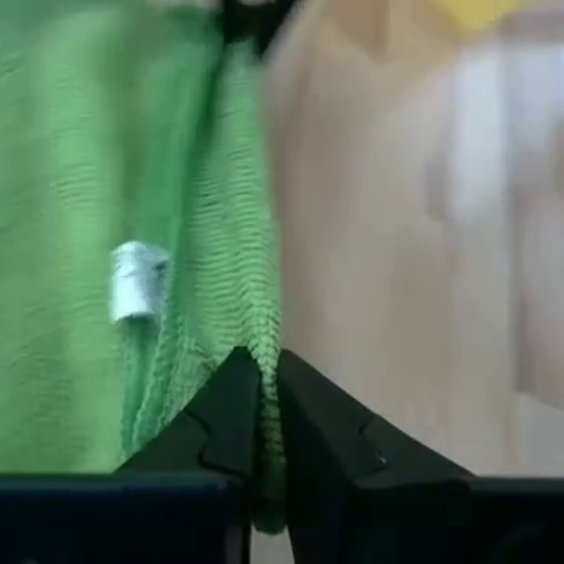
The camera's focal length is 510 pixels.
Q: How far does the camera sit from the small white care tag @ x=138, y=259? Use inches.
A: 4.6 in.
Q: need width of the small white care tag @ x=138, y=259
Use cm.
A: 1.2 cm.
